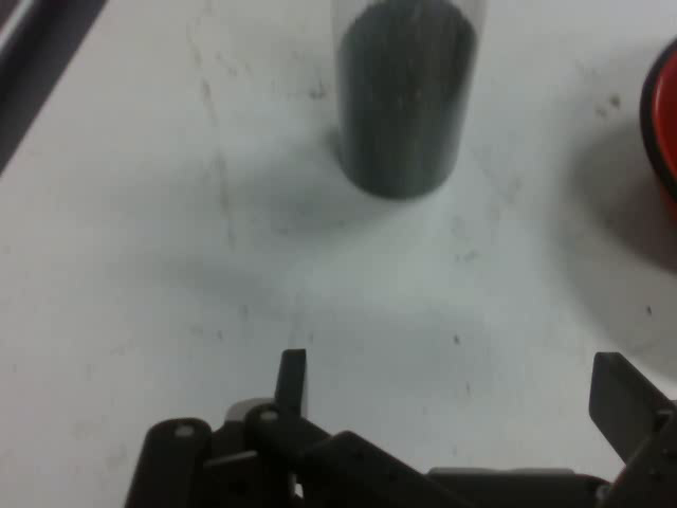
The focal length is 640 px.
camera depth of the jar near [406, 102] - 275 millimeters.
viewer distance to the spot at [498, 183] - 341 millimeters.
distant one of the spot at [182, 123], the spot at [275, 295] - The spot at [182, 123].
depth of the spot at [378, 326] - 307 millimeters.
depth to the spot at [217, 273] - 324 millimeters.
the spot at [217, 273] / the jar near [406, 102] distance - 127 millimeters.
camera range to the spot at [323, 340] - 305 millimeters.
